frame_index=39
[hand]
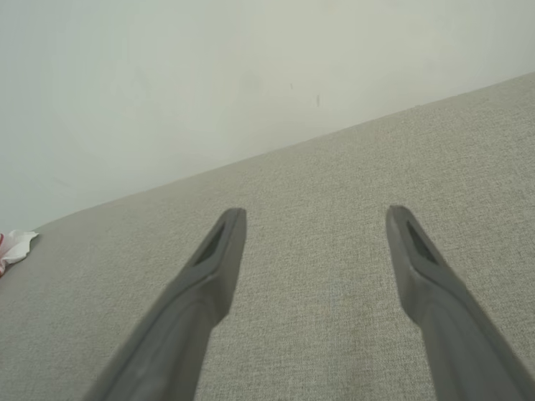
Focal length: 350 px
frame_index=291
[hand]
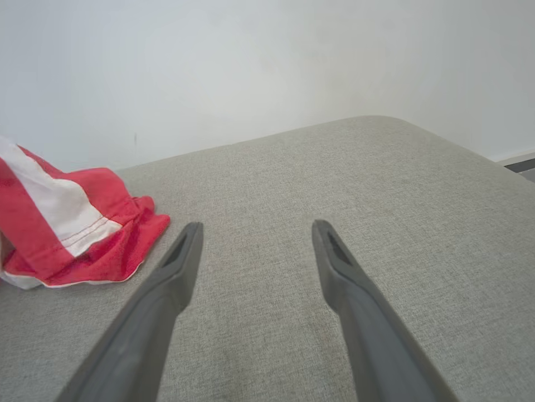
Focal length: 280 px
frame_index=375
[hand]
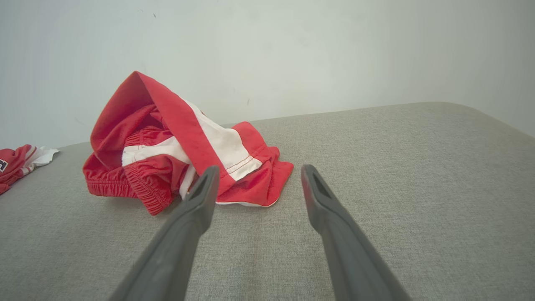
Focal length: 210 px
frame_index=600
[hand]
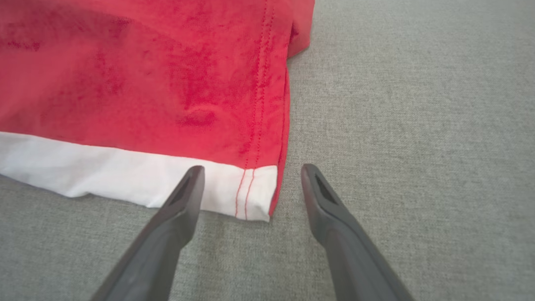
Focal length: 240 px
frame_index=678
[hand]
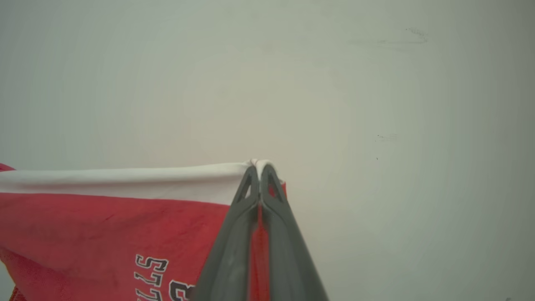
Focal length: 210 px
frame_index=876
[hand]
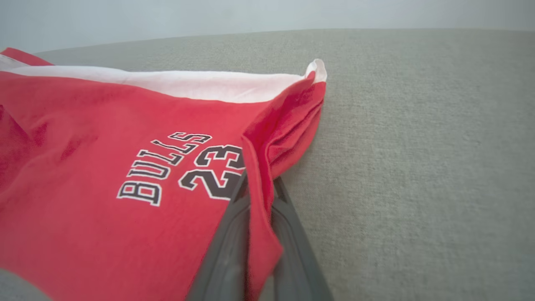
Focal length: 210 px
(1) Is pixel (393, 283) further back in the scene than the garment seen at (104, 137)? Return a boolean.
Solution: false
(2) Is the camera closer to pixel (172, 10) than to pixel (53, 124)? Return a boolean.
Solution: false
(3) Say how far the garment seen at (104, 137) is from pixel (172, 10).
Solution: 412 millimeters
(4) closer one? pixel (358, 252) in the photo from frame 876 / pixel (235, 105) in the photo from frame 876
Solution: pixel (358, 252) in the photo from frame 876
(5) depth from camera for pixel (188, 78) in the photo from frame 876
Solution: 170 millimeters
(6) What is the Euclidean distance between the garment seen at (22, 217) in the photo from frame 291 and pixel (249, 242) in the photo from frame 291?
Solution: 164 millimeters
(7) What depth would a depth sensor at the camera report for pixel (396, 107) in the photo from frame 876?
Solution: 152 millimeters
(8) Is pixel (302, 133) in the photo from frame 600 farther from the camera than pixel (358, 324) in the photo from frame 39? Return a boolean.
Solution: false
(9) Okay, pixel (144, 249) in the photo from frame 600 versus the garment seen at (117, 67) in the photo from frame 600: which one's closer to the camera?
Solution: pixel (144, 249) in the photo from frame 600
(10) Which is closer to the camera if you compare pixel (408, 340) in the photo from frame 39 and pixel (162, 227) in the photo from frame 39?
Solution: pixel (408, 340) in the photo from frame 39
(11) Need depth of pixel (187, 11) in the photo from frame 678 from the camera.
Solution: 207 millimeters
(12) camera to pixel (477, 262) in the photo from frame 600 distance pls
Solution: 100 millimeters
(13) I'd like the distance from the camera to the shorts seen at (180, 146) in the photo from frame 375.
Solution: 199 millimeters
